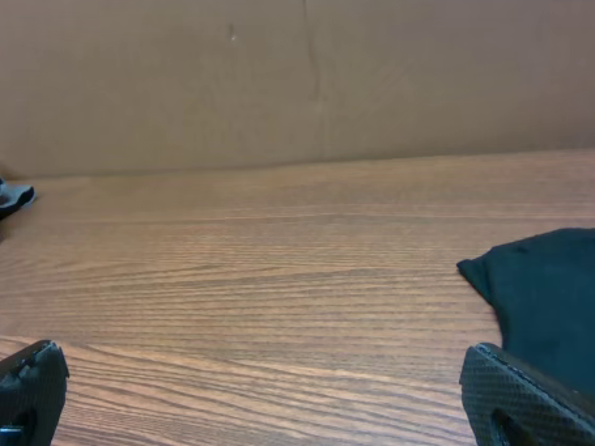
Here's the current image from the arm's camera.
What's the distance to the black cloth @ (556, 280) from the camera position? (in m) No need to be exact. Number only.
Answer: 0.33
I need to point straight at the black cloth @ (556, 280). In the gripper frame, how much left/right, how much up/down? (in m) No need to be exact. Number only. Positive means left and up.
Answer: -0.23, -0.11
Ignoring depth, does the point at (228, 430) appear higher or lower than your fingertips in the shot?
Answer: lower
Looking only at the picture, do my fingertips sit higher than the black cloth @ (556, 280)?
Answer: no
